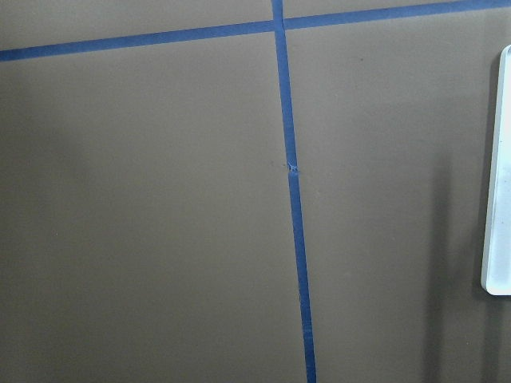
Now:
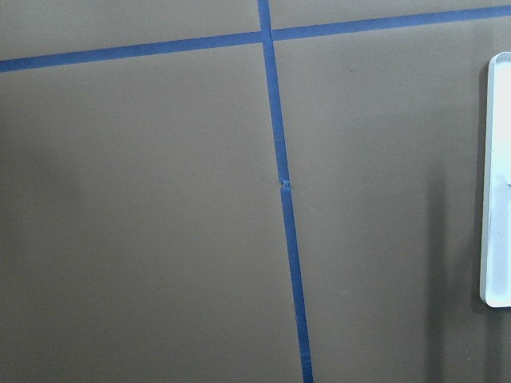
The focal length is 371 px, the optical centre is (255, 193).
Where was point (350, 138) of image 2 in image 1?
[358, 126]
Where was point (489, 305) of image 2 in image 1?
[490, 293]
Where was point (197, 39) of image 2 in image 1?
[212, 27]
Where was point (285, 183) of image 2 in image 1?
[293, 168]
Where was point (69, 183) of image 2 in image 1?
[90, 163]
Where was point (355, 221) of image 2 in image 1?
[360, 206]
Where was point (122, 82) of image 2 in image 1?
[141, 69]
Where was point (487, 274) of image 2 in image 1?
[489, 263]
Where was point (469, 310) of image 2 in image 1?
[470, 297]
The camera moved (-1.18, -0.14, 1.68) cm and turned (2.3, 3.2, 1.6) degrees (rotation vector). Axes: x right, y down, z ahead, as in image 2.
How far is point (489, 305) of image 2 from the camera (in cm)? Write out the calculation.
Match in image 1: (490, 293)
Lens distortion: small
Without the rotation = (490, 293) rotated by (-2.3, -3.2, -1.6) degrees = (467, 299)
Shift in x = 467 - 489 = -22 px
Pixels from centre = 467 - 255 = 212 px
Depth = (focal length * move right - pixels from centre * move ahead) / shift = (371 * (-1.18) - 212 * 1.68) / (-22) = (-437.78 - 356.16) / (-22) = -793.94 / (-22) = 36.1 cm
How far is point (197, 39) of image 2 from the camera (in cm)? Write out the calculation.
Match in image 1: (212, 27)
Lens distortion: small
Without the rotation = (212, 27) rotated by (-2.3, -3.2, -1.6) degrees = (187, 45)
Shift in x = 187 - 197 = -10 px
Pixels from centre = 187 - 255 = -68 px
Depth = (focal length * move right - pixels from centre * move ahead) / shift = (371 * (-1.18) - (-68) * 1.68) / (-10) = (-437.78 - (-114.24)) / (-10) = -323.54 / (-10) = 32.4 cm
